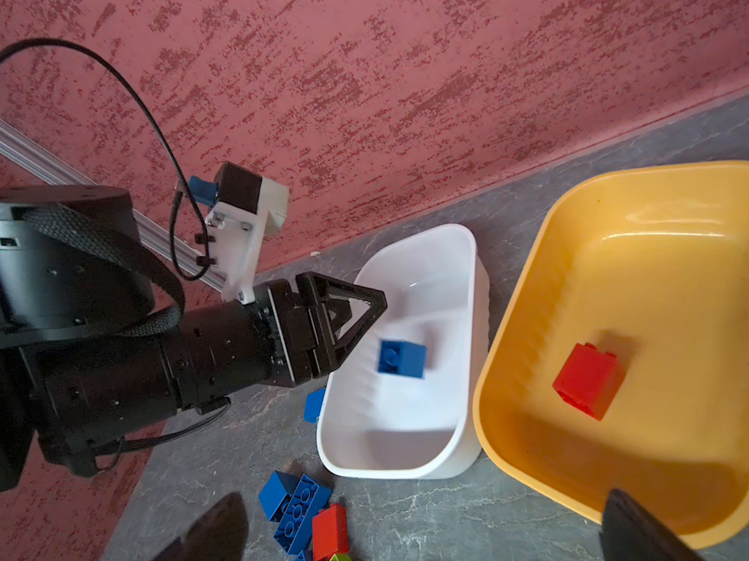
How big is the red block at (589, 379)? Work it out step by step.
Physical size ≈ 4.3 cm
Endpoints: (574, 407), (604, 353)
Apparent size = √((604 - 574)² + (407 - 353)²) = 62 px
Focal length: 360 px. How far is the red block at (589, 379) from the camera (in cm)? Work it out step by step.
Depth = focal length · physical size / apparent size = 360 · 4.3 / 62 = 25.0 cm
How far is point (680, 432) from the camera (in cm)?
24.7
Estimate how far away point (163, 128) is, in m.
0.533
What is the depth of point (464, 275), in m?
0.427
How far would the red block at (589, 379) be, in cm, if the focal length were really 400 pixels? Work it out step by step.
Depth = focal length · physical size / apparent size = 400 · 4.3 / 62 = 27.7 cm
